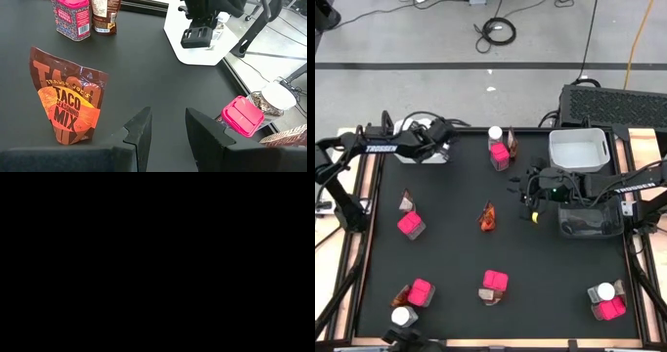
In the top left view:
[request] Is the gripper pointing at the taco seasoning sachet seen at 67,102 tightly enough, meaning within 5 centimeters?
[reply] No
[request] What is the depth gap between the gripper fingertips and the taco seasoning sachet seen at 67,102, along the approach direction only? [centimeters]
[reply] 6.1 centimeters
